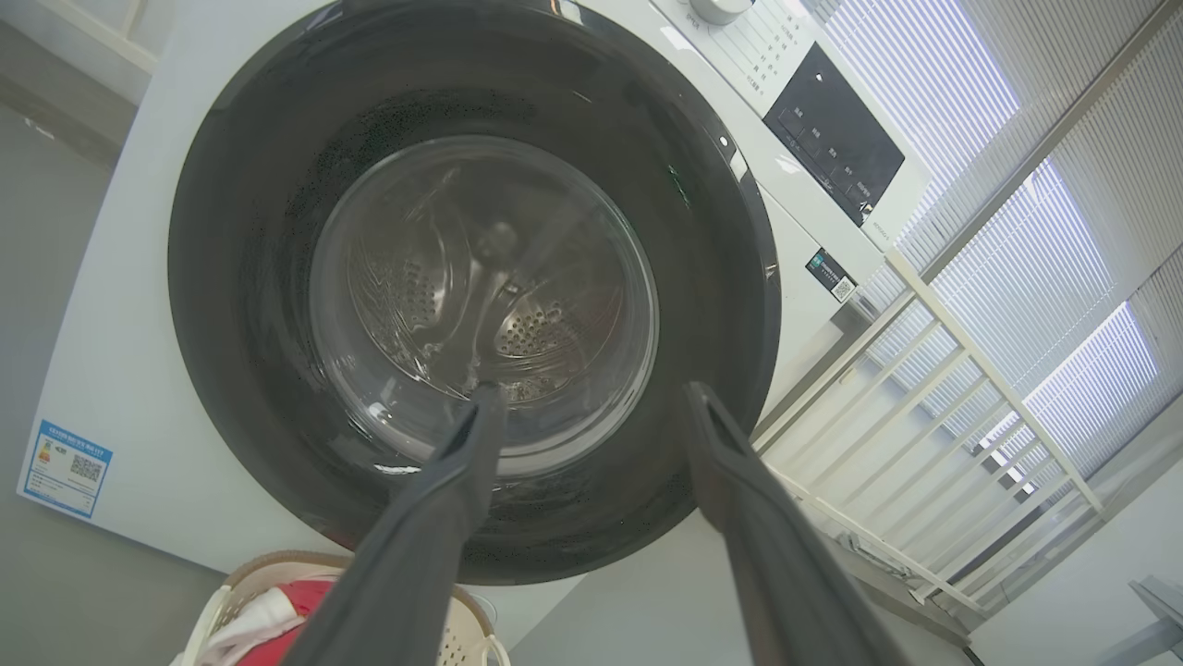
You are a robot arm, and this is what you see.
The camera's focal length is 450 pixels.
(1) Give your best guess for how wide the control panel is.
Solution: Roughly 8.4 cm.
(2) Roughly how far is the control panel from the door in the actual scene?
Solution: Roughly 54.7 cm in a straight line.
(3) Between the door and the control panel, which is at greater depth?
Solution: The control panel is deeper.
